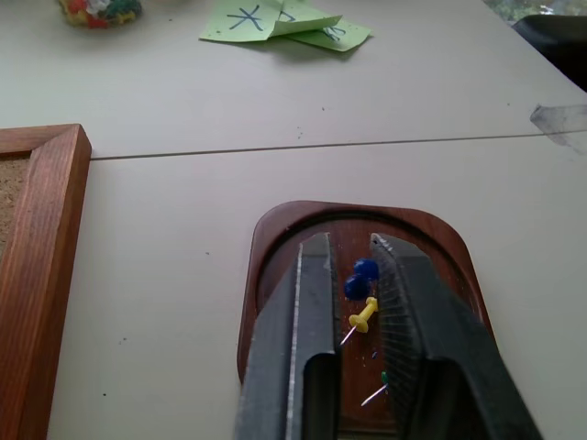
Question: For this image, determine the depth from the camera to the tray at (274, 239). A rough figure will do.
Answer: 16 centimeters

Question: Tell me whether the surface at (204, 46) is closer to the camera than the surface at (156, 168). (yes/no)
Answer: No

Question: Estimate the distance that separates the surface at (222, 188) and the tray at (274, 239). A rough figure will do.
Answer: 5 centimeters

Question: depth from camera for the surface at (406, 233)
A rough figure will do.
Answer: 17 centimeters

